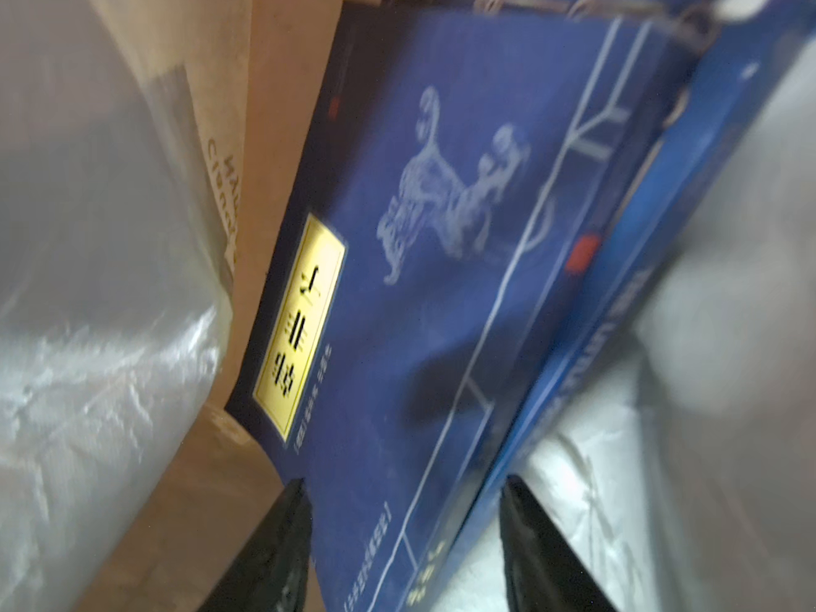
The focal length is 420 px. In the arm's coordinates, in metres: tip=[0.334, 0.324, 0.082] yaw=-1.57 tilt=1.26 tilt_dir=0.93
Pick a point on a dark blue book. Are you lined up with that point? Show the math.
Dark blue book: at (421, 225)
Where the gripper would land, going straight down: (614, 472)
Offset right in the picture ≈ 0.002 m
Offset up in the picture ≈ 0.061 m
Picture right, in the arm's axes = (cos(yaw), sin(yaw)) = (cos(-1.57), sin(-1.57)) = (0.001, -1.000)
Picture up, in the arm's axes = (-sin(yaw), cos(yaw)) = (1.000, 0.001)
Move = offset right · picture right + offset up · picture up = 0.002 · (0.001, -1.000) + 0.061 · (1.000, 0.001) = (0.061, -0.002) m
Target = tip + move = (0.334, 0.324) + (0.061, -0.002) = (0.395, 0.322) m
Distance to move = √(0.061² + (-0.002)²) = 0.061 m
Lined up (within 0.02 m)? 0.061 ≥ 0.02, so no
